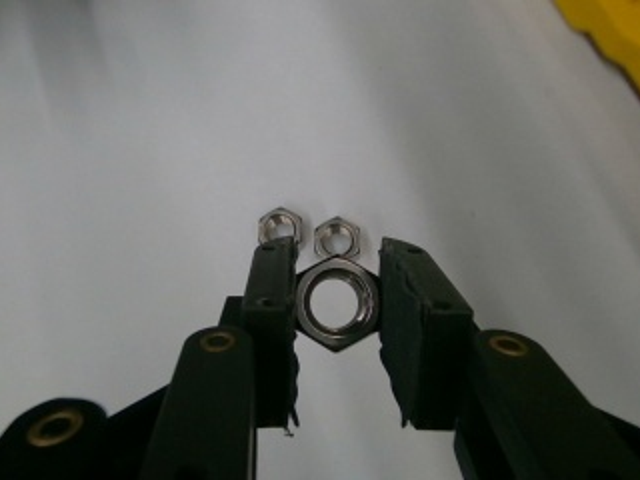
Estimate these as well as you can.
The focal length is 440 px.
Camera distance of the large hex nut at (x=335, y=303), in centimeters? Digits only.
16.9
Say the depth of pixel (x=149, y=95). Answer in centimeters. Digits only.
23.9
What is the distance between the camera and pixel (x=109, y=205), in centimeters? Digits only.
22.3
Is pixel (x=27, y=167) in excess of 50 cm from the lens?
No
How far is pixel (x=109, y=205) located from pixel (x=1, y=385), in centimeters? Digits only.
10.2
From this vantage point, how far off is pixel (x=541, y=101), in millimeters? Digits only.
224
